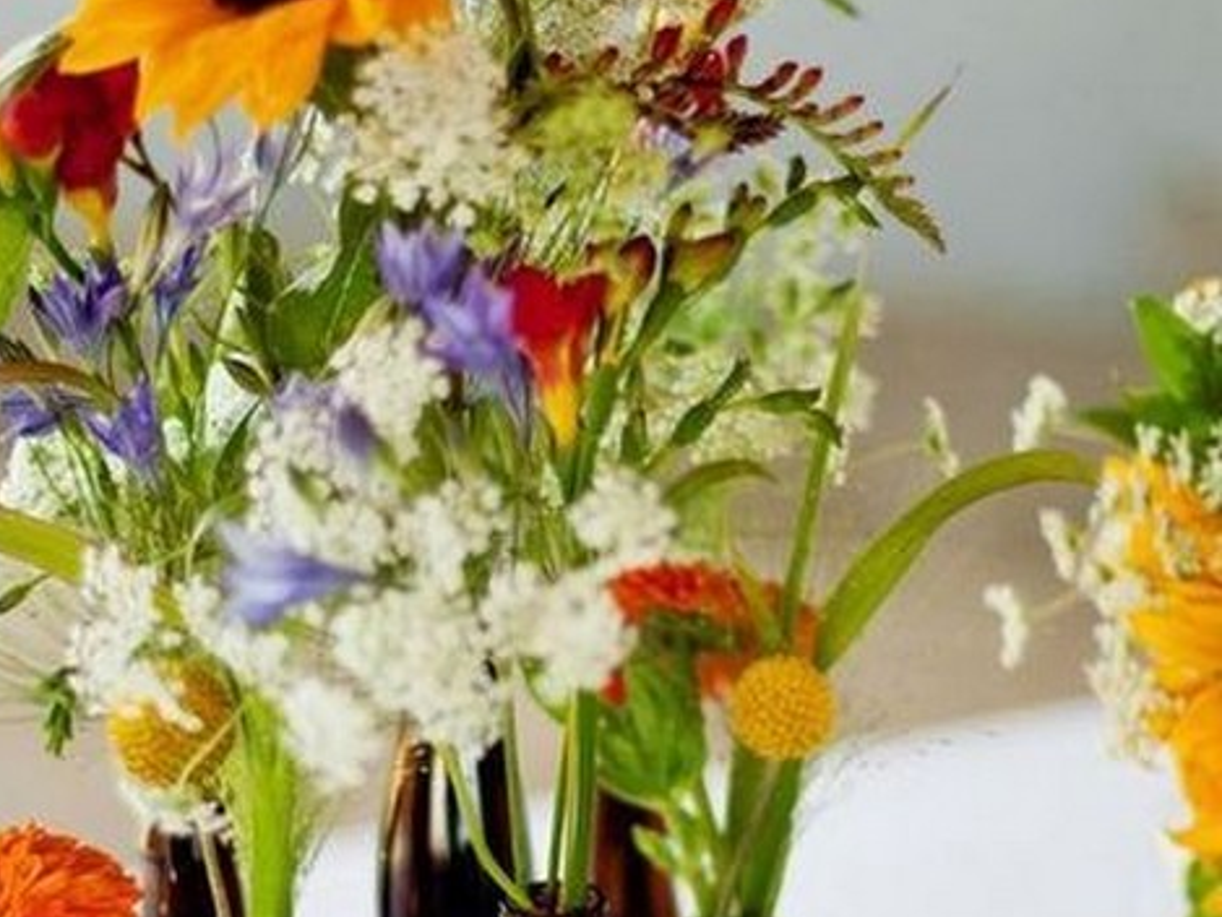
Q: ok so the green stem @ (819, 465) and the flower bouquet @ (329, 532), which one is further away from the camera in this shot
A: The green stem
